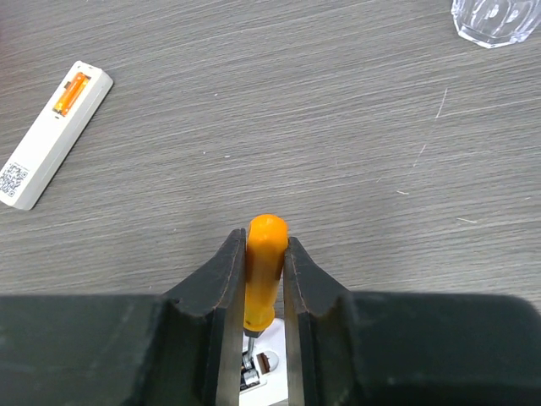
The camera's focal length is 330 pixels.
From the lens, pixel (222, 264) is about 0.106 meters away.
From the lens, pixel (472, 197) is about 0.236 meters away.
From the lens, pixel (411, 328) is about 0.032 meters away.
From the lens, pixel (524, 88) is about 0.251 meters away.
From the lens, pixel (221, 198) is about 0.272 meters away.
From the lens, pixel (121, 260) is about 0.273 meters away.
